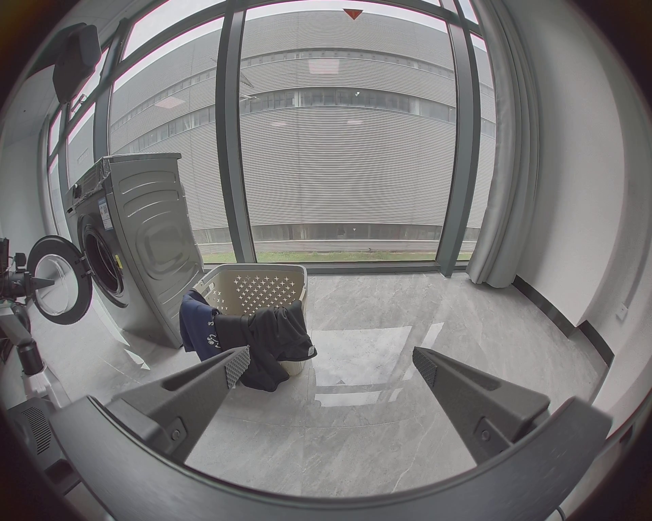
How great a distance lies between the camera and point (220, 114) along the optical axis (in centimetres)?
69.9

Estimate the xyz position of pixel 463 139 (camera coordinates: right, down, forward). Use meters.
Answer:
(0.885, -0.785, 0.820)

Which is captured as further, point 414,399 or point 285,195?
point 285,195

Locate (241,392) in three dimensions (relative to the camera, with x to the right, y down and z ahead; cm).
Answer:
(-30.6, 47.8, 50.8)

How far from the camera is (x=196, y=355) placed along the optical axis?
0.620 m

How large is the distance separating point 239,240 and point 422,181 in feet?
4.148

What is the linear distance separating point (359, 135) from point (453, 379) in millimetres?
1184

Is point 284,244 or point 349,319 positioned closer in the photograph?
point 349,319

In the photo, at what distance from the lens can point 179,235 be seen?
2.175ft

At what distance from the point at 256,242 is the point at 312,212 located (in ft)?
1.515

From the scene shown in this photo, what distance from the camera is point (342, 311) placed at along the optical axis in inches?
36.04

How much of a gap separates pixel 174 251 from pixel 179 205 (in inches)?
8.37

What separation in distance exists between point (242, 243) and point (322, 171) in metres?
0.683

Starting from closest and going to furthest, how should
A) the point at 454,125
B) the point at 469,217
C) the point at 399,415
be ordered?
the point at 399,415, the point at 454,125, the point at 469,217

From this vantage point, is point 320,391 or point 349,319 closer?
point 320,391

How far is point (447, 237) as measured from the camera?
114.9 centimetres

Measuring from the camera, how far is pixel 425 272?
125.5 centimetres

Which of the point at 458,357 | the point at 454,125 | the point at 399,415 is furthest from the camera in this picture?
the point at 454,125

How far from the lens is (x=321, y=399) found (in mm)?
511

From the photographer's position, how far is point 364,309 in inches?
36.39

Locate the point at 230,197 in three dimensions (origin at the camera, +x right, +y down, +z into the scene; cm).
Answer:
(-56.4, -36.8, 92.1)

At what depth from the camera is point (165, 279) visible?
1.915ft

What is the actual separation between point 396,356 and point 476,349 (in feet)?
1.356
